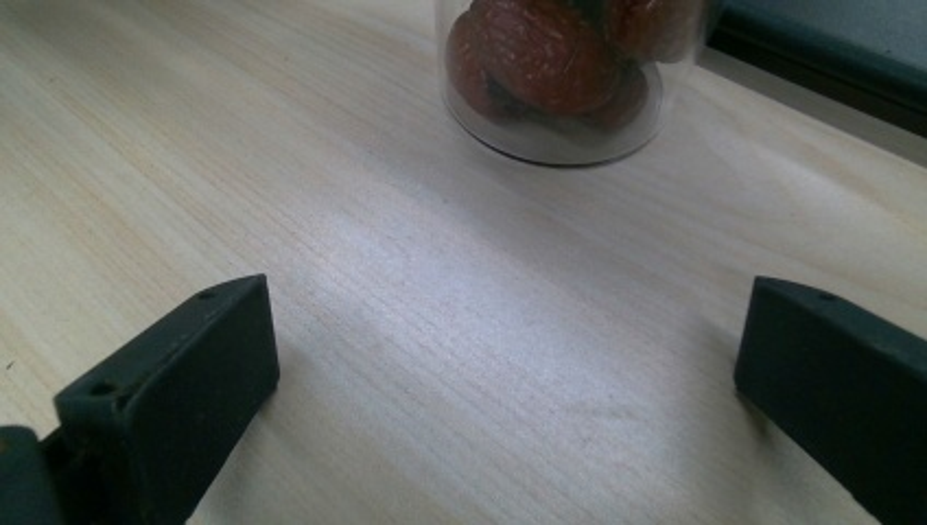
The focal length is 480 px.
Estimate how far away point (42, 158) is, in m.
0.123
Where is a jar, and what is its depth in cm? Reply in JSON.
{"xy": [565, 71], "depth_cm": 9.8}
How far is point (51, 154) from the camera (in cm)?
12.4
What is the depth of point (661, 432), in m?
0.092
